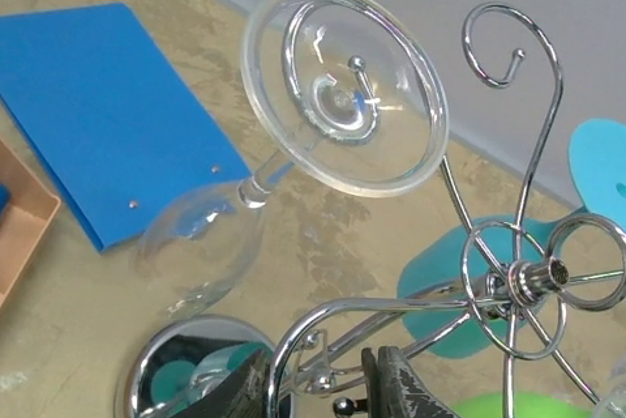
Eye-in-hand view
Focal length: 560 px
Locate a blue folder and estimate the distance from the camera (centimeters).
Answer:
(93,103), 49 cm
